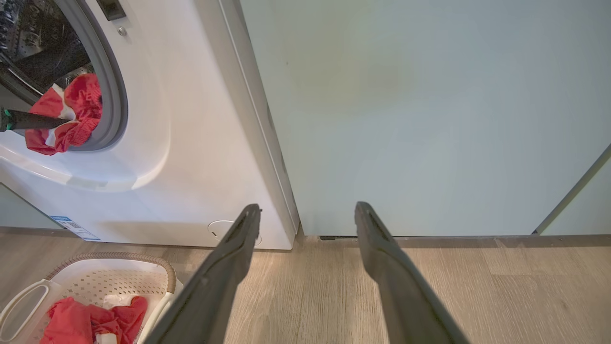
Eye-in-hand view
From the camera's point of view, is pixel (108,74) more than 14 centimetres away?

yep

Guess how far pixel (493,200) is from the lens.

It's 34.1 centimetres away.

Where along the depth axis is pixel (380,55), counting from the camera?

I'd estimate 21.5 centimetres.

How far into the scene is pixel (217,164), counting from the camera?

33.1 centimetres.

